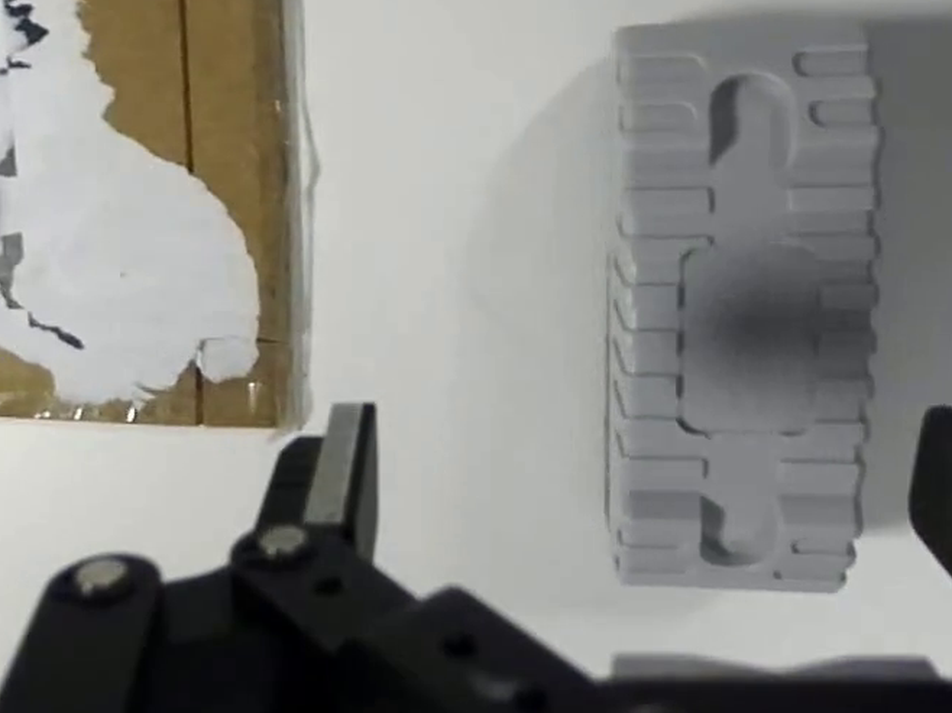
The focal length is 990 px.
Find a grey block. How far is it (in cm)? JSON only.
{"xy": [747, 129], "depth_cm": 20.9}
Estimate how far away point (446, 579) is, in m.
0.291
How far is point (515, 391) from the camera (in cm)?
27.7
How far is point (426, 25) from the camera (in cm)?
26.1
